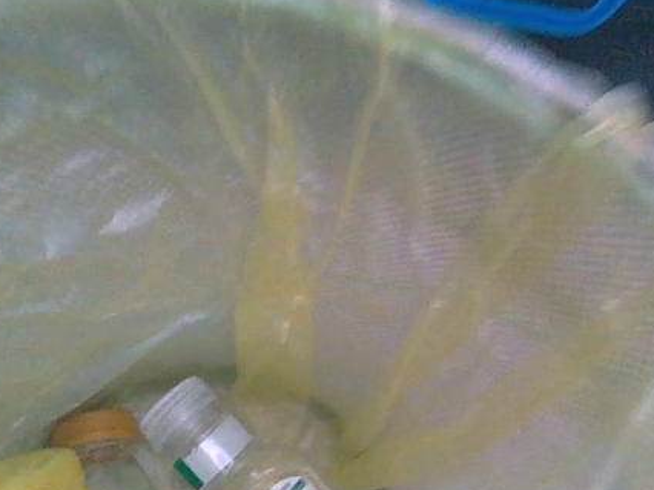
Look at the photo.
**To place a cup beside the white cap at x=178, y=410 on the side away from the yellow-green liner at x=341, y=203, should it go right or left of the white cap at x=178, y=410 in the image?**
Left

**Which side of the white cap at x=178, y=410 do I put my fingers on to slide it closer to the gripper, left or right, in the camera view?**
Left

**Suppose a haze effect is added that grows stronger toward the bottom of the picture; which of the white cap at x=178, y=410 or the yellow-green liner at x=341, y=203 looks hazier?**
The white cap

